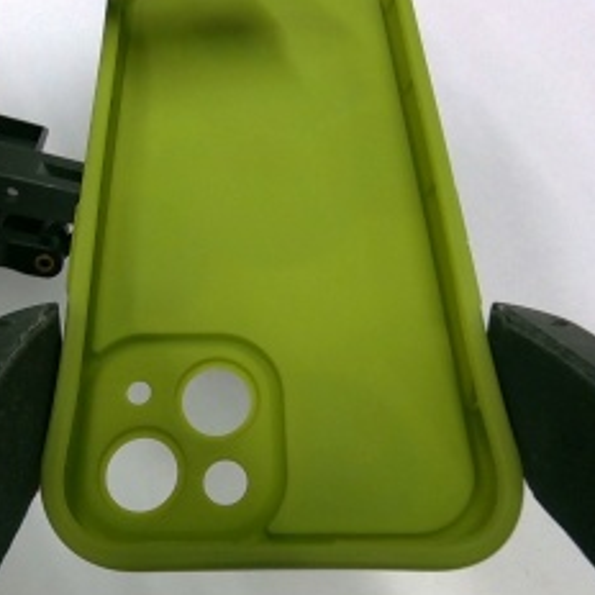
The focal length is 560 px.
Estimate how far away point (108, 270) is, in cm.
9.8
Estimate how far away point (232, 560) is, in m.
0.079
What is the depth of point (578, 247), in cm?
23.6
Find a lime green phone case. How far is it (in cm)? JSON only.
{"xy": [270, 273], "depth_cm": 9.9}
